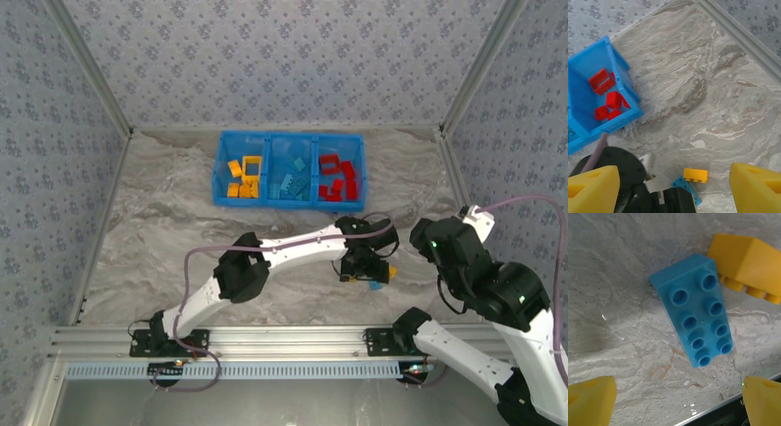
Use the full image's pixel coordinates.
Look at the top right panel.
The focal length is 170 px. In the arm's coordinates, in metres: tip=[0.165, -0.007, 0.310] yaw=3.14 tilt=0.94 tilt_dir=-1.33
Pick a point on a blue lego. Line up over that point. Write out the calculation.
Blue lego: at (684, 183)
Going straight down, the gripper lands at: (721, 184)
Error right in the picture ≈ -0.072 m
Error up in the picture ≈ 0.004 m
Picture right, in the arm's axes = (cos(yaw), sin(yaw)) = (cos(3.14), sin(3.14)) = (-1.000, 0.002)
Picture up, in the arm's axes = (-sin(yaw), cos(yaw)) = (-0.002, -1.000)
Move = error right × picture right + error up × picture up = -0.072 × (-1.000, 0.002) + 0.004 × (-0.002, -1.000) = (0.072, -0.004) m
New position = tip + move = (0.165, -0.007) + (0.072, -0.004) = (0.237, -0.011) m
Length of the move = √(0.072² + (-0.004)²) = 0.072 m
Lined up already (within 0.02 m)? 0.072 ≥ 0.02, so no
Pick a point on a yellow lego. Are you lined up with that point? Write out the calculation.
Yellow lego: at (695, 175)
Going straight down, the gripper lands at: (721, 184)
Error right in the picture ≈ -0.044 m
Error up in the picture ≈ 0.018 m
Picture right, in the arm's axes = (cos(yaw), sin(yaw)) = (cos(3.14), sin(3.14)) = (-1.000, 0.002)
Picture up, in the arm's axes = (-sin(yaw), cos(yaw)) = (-0.002, -1.000)
Move = error right × picture right + error up × picture up = -0.044 × (-1.000, 0.002) + 0.018 × (-0.002, -1.000) = (0.044, -0.018) m
New position = tip + move = (0.165, -0.007) + (0.044, -0.018) = (0.209, -0.025) m
Length of the move = √(0.044² + (-0.018)²) = 0.048 m
Lined up (within 0.02 m)? 0.048 ≥ 0.02, so no
